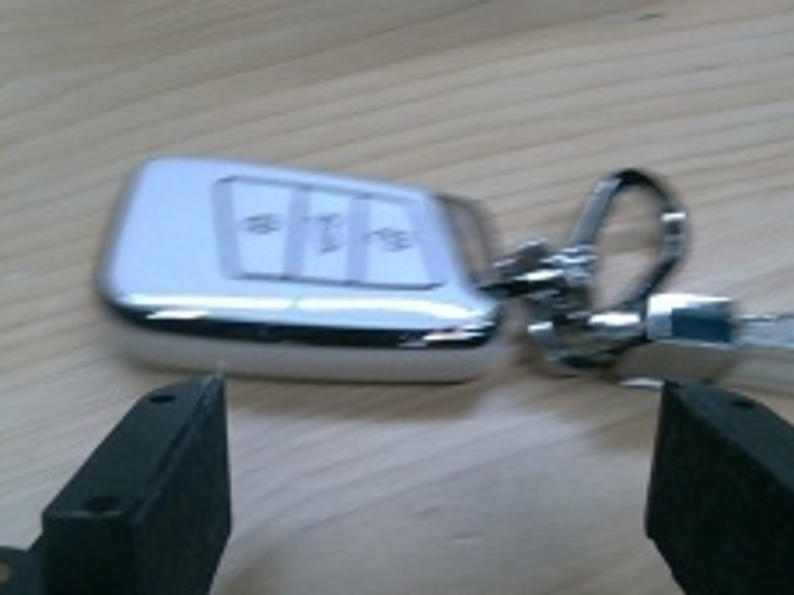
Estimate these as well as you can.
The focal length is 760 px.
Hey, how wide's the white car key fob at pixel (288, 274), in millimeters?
Best guess: 36 mm.

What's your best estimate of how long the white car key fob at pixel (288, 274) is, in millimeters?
Looks like 61 mm.

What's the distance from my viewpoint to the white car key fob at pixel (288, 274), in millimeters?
I'd estimate 122 mm.

